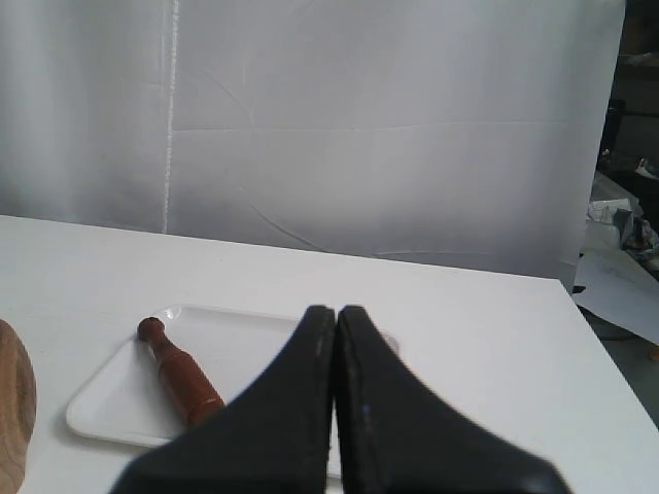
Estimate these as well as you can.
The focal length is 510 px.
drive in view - no
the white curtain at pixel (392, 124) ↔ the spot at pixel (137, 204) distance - 43.4cm
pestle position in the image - (182, 373)
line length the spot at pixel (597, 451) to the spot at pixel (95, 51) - 79.2cm
